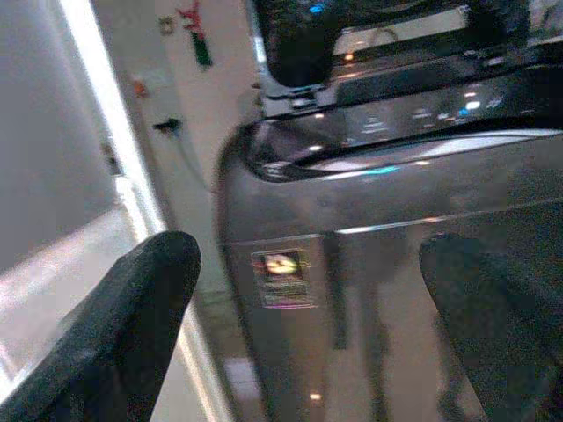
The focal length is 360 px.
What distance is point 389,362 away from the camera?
1.069 feet

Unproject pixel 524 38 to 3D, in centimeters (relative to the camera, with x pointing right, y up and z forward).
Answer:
(38.9, 28.4, 56.9)

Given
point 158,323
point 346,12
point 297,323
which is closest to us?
point 158,323

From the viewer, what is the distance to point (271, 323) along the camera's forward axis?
0.328 metres

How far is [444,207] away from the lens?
0.276 m

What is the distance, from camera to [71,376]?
0.052 meters

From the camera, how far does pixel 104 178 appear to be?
0.721 ft

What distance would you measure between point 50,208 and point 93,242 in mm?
32

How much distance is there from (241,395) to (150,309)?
0.313 meters

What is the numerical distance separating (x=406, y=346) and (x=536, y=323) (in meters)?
0.285

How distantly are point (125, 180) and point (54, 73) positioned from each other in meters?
0.072

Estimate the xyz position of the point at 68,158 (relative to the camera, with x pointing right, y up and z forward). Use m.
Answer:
(-0.118, 0.030, 0.194)

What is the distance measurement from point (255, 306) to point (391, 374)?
0.468 feet

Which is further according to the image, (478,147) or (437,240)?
(478,147)

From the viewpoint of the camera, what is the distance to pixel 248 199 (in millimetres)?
301

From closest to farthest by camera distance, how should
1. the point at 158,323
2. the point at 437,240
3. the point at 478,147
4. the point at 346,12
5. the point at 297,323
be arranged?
the point at 158,323 < the point at 437,240 < the point at 478,147 < the point at 297,323 < the point at 346,12

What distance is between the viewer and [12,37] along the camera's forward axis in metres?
0.171

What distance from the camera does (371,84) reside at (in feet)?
2.019

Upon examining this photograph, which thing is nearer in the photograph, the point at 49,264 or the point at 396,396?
the point at 49,264

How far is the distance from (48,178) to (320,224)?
0.188m

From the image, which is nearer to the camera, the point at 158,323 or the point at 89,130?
the point at 158,323

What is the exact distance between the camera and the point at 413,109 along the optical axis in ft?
2.058

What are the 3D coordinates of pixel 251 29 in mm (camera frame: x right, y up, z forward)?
(-53, 299, 573)
